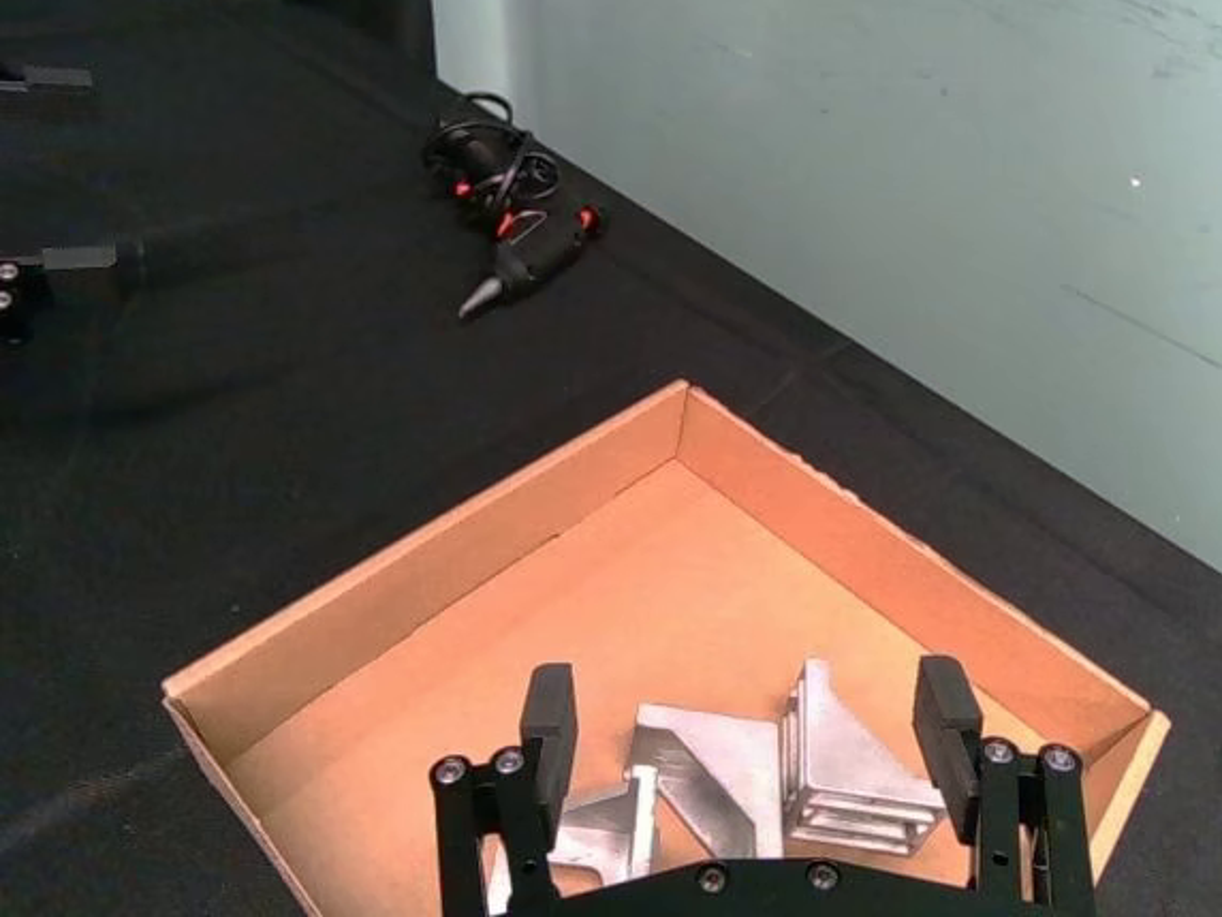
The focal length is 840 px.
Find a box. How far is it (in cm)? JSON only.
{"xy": [671, 554], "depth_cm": 31.5}
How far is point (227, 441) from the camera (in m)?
0.326
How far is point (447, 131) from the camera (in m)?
0.454
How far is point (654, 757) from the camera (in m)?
0.238
